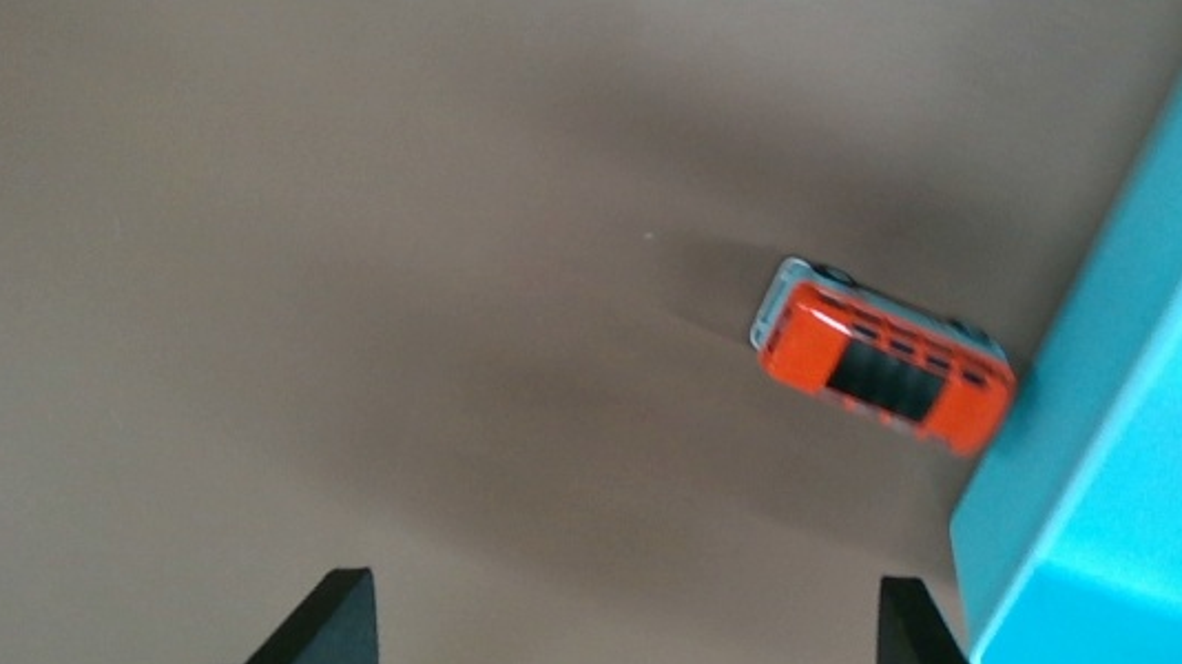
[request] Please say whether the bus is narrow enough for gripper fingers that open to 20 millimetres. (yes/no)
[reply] no
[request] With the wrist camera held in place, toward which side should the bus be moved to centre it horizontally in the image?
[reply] left
